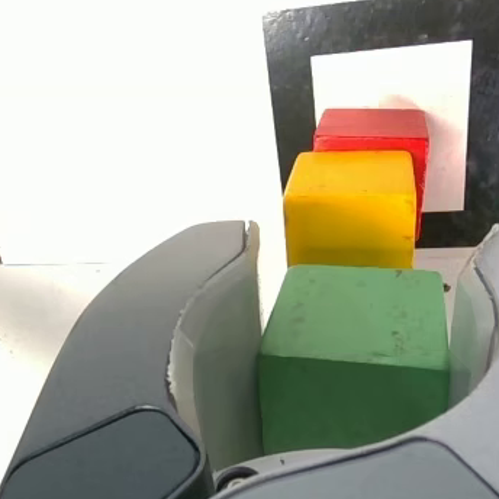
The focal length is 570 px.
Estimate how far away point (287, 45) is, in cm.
22.6
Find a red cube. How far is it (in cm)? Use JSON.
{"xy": [344, 128], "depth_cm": 21.0}
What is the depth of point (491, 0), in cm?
20.5
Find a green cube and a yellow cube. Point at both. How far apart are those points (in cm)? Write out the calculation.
Green cube: at (354, 353), depth ~ 11.5 cm
Yellow cube: at (351, 200), depth ~ 17.1 cm
Offset across the image ~ 4.0 cm
Depth offset = 17.1 - 11.5 = 5.6 cm
Total distance = sqrt(offset across the image**2 + depth offset**2) = sqrt(4.0**2 + 5.6**2) = 6.9 cm
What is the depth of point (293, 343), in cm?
12.0
